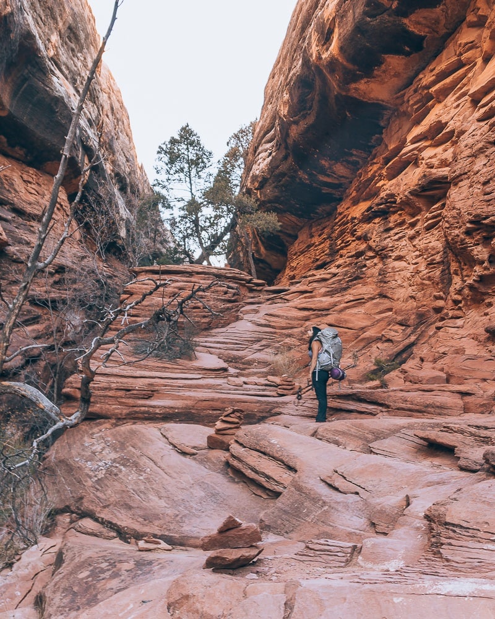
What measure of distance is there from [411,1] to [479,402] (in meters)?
10.6

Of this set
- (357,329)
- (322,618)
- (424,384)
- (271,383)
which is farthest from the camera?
(357,329)

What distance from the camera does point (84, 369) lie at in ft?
25.3

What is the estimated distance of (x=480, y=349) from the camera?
969cm

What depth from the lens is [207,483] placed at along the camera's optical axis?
23.3ft

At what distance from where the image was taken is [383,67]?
1446 centimetres

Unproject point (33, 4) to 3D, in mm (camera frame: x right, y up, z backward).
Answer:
(-7512, 10677, -16547)

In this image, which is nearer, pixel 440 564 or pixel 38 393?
pixel 440 564

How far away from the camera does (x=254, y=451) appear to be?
287 inches

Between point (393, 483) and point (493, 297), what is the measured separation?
6115 millimetres

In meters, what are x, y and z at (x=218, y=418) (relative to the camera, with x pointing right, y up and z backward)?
(-0.59, -2.24, -9.73)

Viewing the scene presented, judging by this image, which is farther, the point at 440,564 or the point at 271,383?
the point at 271,383

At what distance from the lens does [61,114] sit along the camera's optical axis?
17594 millimetres

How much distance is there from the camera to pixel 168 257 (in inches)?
1019

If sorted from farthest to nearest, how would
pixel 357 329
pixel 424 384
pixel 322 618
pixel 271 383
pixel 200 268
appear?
pixel 200 268
pixel 357 329
pixel 271 383
pixel 424 384
pixel 322 618

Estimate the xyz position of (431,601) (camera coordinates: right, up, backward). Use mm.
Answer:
(1108, -1759, -2842)

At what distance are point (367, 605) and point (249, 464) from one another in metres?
4.26

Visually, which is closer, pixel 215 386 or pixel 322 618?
pixel 322 618

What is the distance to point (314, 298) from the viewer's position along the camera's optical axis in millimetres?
15547

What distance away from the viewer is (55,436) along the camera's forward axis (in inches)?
435

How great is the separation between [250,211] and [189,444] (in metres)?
17.2

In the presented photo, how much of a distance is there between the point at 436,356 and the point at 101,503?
7.51 meters

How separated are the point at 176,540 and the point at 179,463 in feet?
5.49
